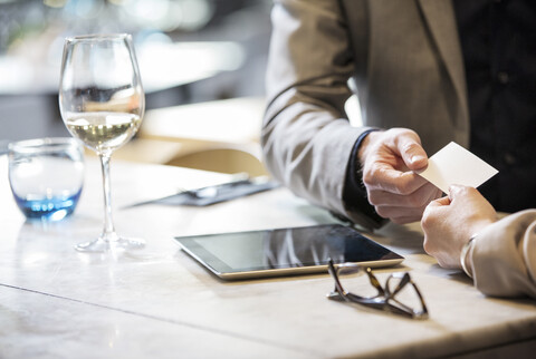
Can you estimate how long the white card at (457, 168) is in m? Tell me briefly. Around 0.08 meters long.
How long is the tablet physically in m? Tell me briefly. 0.23 meters.
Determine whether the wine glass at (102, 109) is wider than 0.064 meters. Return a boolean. True
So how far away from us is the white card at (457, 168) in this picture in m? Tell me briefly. 1.23 meters from the camera.
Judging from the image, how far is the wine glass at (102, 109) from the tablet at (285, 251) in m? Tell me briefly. Around 0.25 meters, point to point.
